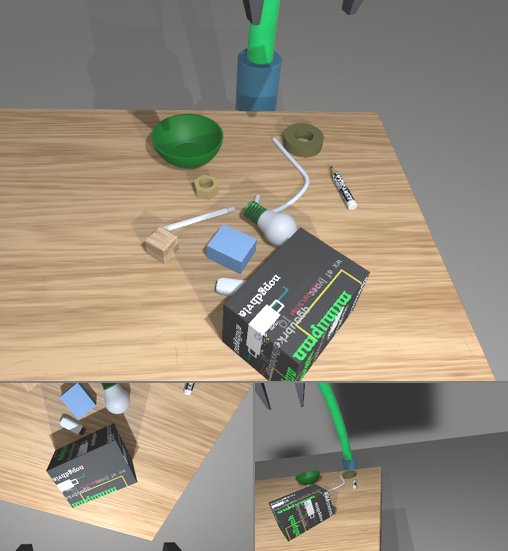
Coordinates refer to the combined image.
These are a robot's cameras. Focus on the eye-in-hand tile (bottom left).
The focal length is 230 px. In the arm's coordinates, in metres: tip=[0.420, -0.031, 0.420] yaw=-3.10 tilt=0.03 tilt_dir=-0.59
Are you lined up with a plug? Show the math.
Plug: pixel (72, 426)
Going straight down, the gripper lands at: (102, 408)
Offset right in the picture ≈ -0.055 m
Offset up in the picture ≈ -0.031 m
Picture right, in the arm's axes = (cos(yaw), sin(yaw)) = (cos(-3.10), sin(-3.10)) = (-0.999, -0.042)
Picture up, in the arm's axes = (-sin(yaw), cos(yaw)) = (0.042, -0.999)
Move = offset right · picture right + offset up · picture up = -0.055 · (-0.999, -0.042) + (-0.031) · (0.042, -0.999) = (0.054, 0.033) m
Goal = tip + move = (0.420, -0.031) + (0.054, 0.033) = (0.474, 0.002) m
Distance to move = √(0.054² + 0.033²) = 0.063 m
Lined up (within 0.02 m)? 0.063 ≥ 0.02, so no
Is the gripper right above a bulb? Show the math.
Bulb: pixel (113, 393)
Going straight down, the gripper lands at: (102, 408)
Offset right in the picture ≈ 0.019 m
Offset up in the picture ≈ 0.035 m
Picture right, in the arm's axes = (cos(yaw), sin(yaw)) = (cos(-3.10), sin(-3.10)) = (-0.999, -0.042)
Picture up, in the arm's axes = (-sin(yaw), cos(yaw)) = (0.042, -0.999)
Move = offset right · picture right + offset up · picture up = 0.019 · (-0.999, -0.042) + 0.035 · (0.042, -0.999) = (-0.018, -0.036) m
Goal = tip + move = (0.420, -0.031) + (-0.018, -0.036) = (0.402, -0.067) m
Distance to move = √((-0.018)² + (-0.036)²) = 0.040 m
Lined up (within 0.02 m)? 0.040 ≥ 0.02, so no
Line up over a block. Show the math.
Block: pixel (78, 400)
Going straight down, the gripper lands at: (102, 408)
Offset right in the picture ≈ -0.041 m
Offset up in the picture ≈ 0.022 m
Picture right, in the arm's axes = (cos(yaw), sin(yaw)) = (cos(-3.10), sin(-3.10)) = (-0.999, -0.042)
Picture up, in the arm's axes = (-sin(yaw), cos(yaw)) = (0.042, -0.999)
Move = offset right · picture right + offset up · picture up = -0.041 · (-0.999, -0.042) + 0.022 · (0.042, -0.999) = (0.042, -0.020) m
Goal = tip + move = (0.420, -0.031) + (0.042, -0.020) = (0.462, -0.051) m
Distance to move = √(0.042² + (-0.020)²) = 0.047 m
Lined up before moving (within 0.02 m)? 0.047 ≥ 0.02, so no
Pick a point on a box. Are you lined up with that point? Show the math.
Box: pixel (92, 466)
Going straight down, the gripper lands at: (102, 408)
Offset right in the picture ≈ -0.016 m
Offset up in the picture ≈ -0.078 m
Picture right, in the arm's axes = (cos(yaw), sin(yaw)) = (cos(-3.10), sin(-3.10)) = (-0.999, -0.042)
Picture up, in the arm's axes = (-sin(yaw), cos(yaw)) = (0.042, -0.999)
Move = offset right · picture right + offset up · picture up = -0.016 · (-0.999, -0.042) + (-0.078) · (0.042, -0.999) = (0.013, 0.079) m
Goal = tip + move = (0.420, -0.031) + (0.013, 0.079) = (0.433, 0.048) m
Distance to move = √(0.013² + 0.079²) = 0.080 m
Lined up (within 0.02 m)? 0.080 ≥ 0.02, so no
